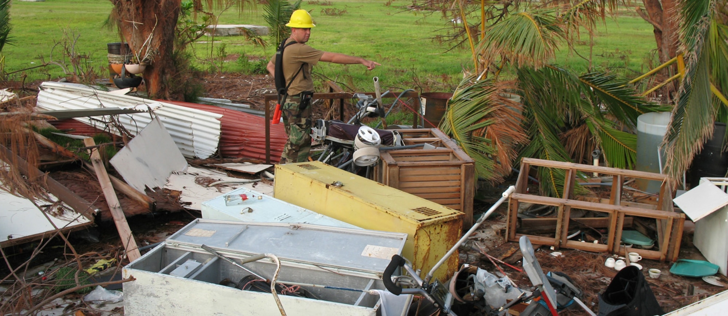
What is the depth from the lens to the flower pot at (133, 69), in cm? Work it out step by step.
Edge pixels: (124, 66), (146, 66)
Actual span parallel to the image plane ~ 31.4 cm
Span in the image = 146 - 124 = 22 px
Focal length ~ 550 px
Distance = focal length * actual span / span in the image = 550 * 31.4 / 22 = 785.0 cm
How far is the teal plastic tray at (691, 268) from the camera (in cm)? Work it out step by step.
Edge pixels: (671, 266), (718, 269)
Actual span parallel to the image plane ~ 38.5 cm
Span in the image = sqrt((718 - 671)**2 + (269 - 266)**2) = 47 px
Distance = focal length * actual span / span in the image = 550 * 38.5 / 47 = 450.5 cm
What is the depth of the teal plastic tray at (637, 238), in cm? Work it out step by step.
Edge pixels: (621, 235), (654, 241)
Actual span parallel to the image plane ~ 30.1 cm
Span in the image = sqrt((654 - 621)**2 + (241 - 235)**2) = 34 px
Distance = focal length * actual span / span in the image = 550 * 30.1 / 34 = 486.9 cm
